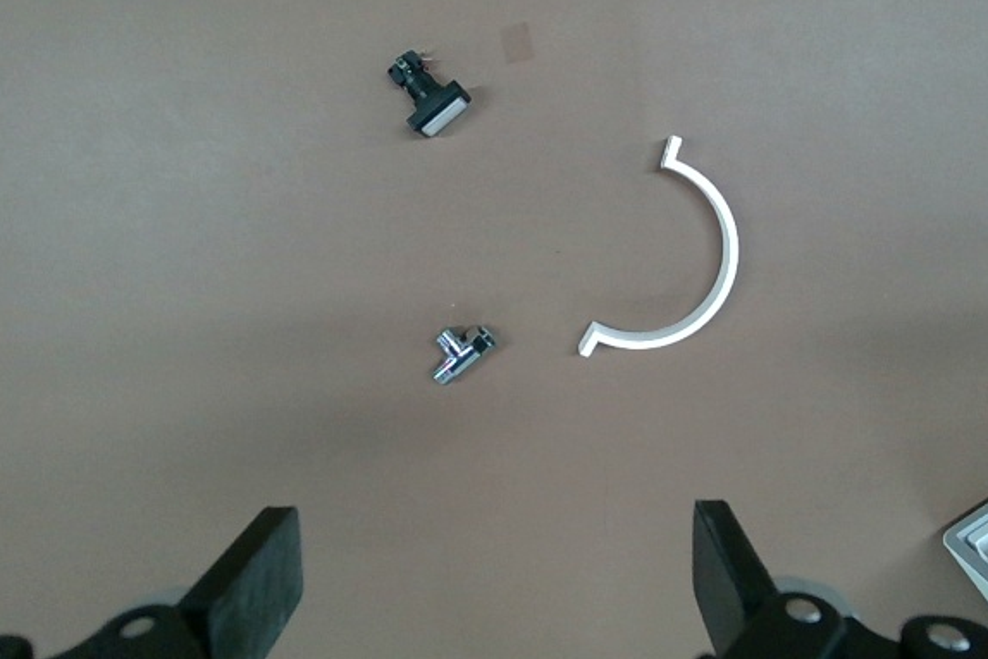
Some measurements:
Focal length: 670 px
Relative to my fingers, the small shiny metal fitting is on my left.
Along the tool axis, the small shiny metal fitting sits beyond the tool tip by 0.398 m.
